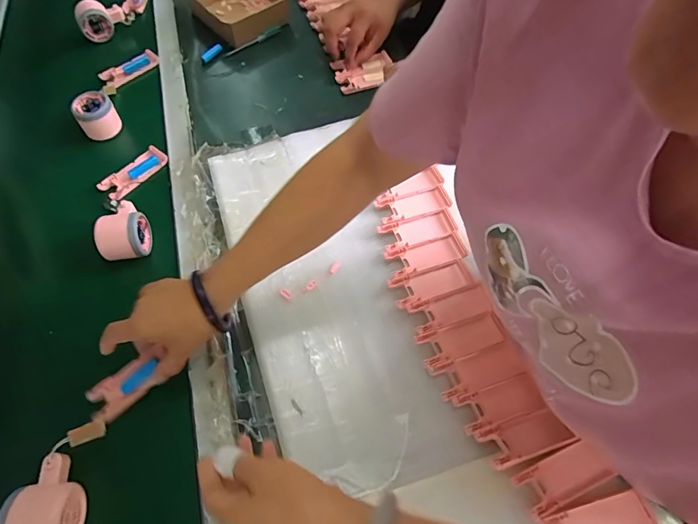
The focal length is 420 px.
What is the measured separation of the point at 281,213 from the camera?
41.3 centimetres

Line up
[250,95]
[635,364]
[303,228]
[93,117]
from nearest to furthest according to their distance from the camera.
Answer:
[635,364], [303,228], [93,117], [250,95]

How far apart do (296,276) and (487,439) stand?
280 mm

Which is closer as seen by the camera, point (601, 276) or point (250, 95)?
point (601, 276)

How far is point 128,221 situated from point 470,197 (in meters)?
0.421

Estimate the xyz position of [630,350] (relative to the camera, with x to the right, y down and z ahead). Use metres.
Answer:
(0.153, 0.049, 0.243)

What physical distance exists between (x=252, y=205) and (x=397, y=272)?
0.221 m

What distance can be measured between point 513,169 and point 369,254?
306 millimetres

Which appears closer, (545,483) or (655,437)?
(655,437)

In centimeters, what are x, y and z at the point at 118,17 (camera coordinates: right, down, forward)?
(-44.6, -47.1, 77.6)

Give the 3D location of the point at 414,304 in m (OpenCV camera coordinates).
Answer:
(0.078, 0.052, 0.521)

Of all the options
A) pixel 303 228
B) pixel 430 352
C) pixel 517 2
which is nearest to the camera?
pixel 517 2

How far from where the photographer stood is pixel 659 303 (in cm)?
20.9

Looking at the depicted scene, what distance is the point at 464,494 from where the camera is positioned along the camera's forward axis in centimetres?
42.0

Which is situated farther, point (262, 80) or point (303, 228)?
point (262, 80)

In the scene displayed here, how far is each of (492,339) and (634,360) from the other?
0.264m

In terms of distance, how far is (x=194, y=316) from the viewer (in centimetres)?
40.5

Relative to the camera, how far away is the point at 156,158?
61.6cm

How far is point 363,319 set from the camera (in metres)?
0.517

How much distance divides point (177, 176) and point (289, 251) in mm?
277

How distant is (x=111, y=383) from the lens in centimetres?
44.5

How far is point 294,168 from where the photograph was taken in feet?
2.051

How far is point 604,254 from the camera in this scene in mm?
234
